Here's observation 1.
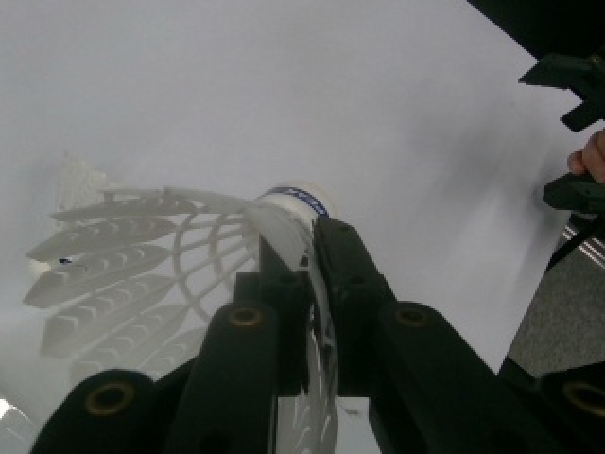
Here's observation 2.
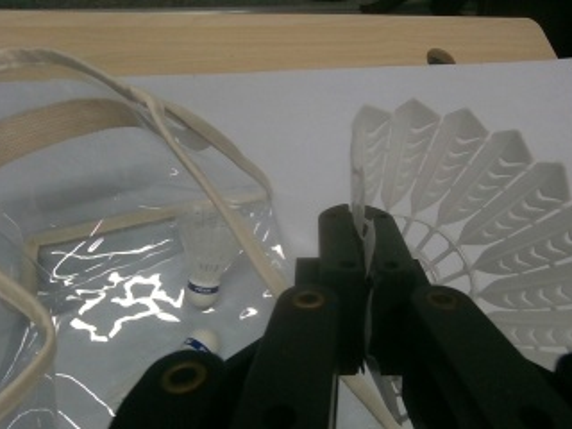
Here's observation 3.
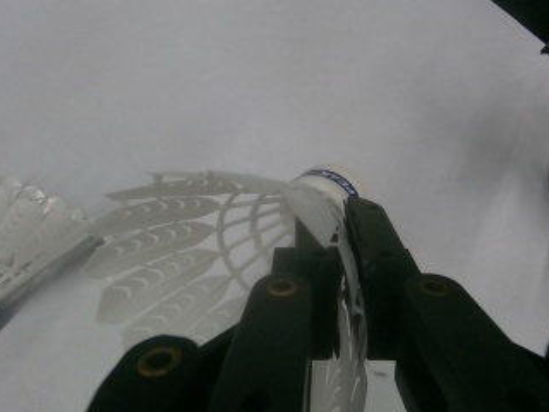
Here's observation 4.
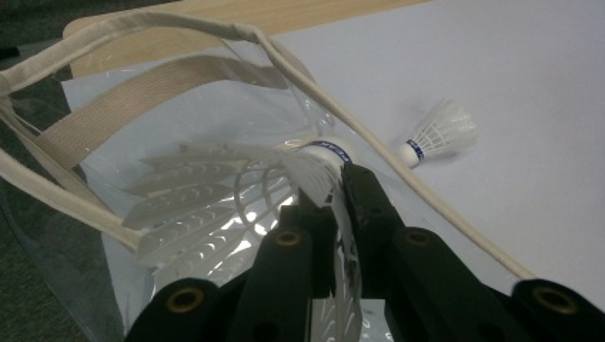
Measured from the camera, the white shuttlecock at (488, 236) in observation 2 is 16cm away.
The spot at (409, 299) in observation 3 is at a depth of 7cm.
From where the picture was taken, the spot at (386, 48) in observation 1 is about 42cm away.
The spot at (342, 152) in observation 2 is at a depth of 42cm.
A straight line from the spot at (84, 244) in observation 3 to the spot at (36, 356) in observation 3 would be 6cm long.
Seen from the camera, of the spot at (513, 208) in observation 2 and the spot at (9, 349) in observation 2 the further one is the spot at (9, 349) in observation 2.
